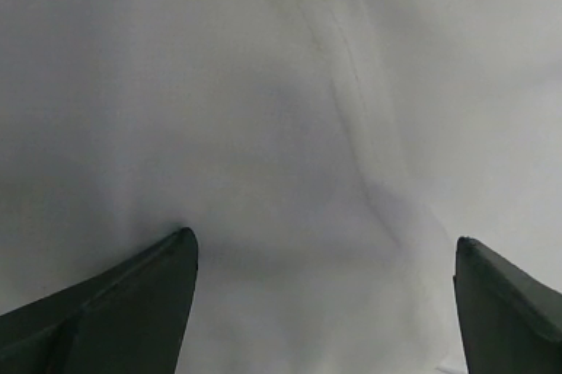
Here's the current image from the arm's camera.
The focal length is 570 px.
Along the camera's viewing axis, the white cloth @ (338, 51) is 15.1 centimetres out.
